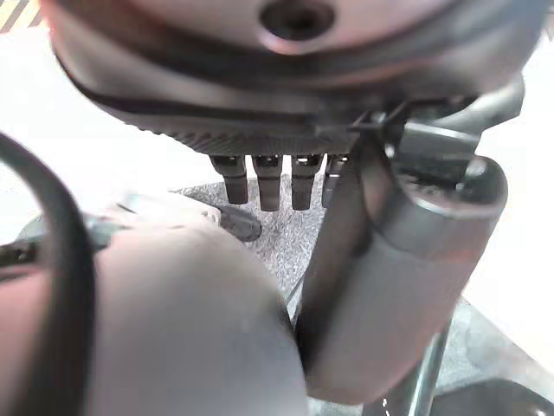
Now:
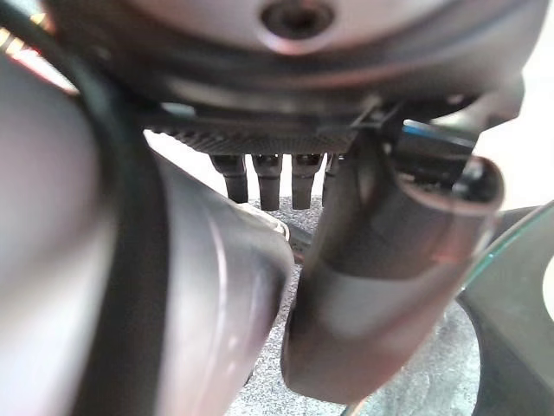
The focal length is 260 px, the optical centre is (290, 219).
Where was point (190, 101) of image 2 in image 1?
on the gripper
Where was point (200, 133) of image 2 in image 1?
on the gripper
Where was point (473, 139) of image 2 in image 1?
on the gripper
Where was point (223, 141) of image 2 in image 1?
on the gripper
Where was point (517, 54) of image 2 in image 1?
on the gripper
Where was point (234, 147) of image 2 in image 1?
on the gripper
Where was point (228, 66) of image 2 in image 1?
on the gripper
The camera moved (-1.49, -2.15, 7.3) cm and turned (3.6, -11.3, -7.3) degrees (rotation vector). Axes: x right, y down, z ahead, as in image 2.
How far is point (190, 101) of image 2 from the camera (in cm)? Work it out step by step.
Match in image 1: it moves with the camera, so can't triangulate
Depth ~ 6.1 cm
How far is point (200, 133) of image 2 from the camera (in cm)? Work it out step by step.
Match in image 1: it moves with the camera, so can't triangulate
Depth ~ 7.1 cm
